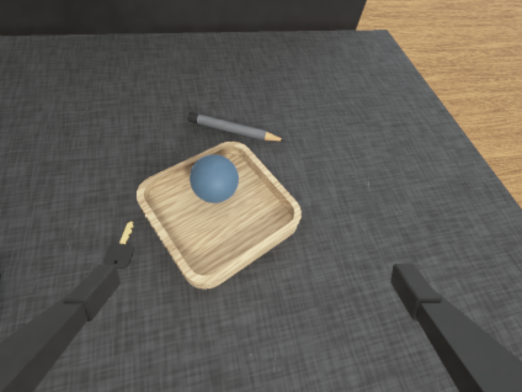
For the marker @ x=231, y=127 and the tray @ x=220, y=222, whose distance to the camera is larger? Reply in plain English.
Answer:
The marker is the more distant one.
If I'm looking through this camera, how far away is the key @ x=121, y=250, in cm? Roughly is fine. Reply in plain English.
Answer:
32 centimetres or so.
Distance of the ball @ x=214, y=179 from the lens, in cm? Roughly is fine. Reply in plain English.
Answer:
Estimated at 32 centimetres.
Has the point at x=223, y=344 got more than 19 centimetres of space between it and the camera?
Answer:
yes
